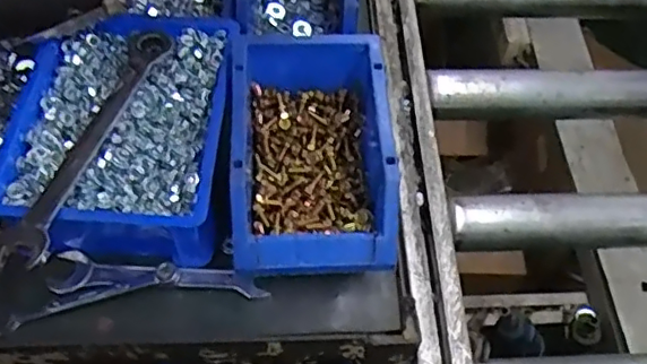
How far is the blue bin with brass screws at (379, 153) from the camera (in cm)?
50.3
